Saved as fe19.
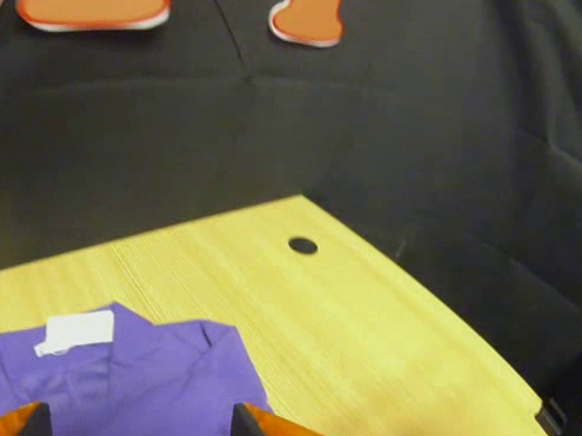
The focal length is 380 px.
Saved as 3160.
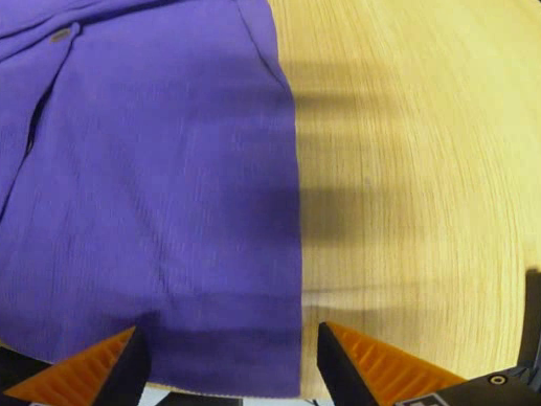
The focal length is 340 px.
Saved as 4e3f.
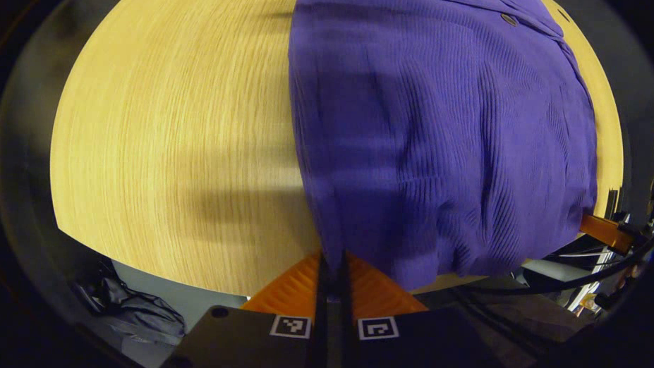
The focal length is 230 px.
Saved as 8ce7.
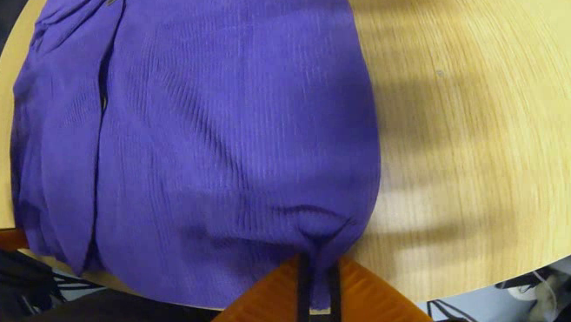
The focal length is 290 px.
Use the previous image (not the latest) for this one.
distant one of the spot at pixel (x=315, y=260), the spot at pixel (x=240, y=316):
The spot at pixel (x=315, y=260)
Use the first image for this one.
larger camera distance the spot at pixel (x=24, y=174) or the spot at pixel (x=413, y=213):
The spot at pixel (x=413, y=213)
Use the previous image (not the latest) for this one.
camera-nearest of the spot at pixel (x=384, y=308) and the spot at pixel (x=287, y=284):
The spot at pixel (x=384, y=308)
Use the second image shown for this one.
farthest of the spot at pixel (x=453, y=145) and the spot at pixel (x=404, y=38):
The spot at pixel (x=404, y=38)
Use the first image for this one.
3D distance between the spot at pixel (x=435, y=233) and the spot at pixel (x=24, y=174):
780 millimeters
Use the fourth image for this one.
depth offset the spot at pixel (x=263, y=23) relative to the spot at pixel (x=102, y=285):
-34 millimeters
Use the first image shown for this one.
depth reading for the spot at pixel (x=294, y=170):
696 millimeters
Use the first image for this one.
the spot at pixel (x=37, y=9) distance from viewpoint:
255 millimeters
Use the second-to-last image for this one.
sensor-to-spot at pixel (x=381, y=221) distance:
155 millimeters
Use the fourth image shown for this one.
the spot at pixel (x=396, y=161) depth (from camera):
130 millimeters
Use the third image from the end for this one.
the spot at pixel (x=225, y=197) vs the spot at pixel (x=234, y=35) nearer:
The spot at pixel (x=225, y=197)
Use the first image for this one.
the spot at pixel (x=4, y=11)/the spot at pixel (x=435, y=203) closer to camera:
The spot at pixel (x=4, y=11)
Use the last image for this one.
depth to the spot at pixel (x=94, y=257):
163 millimeters
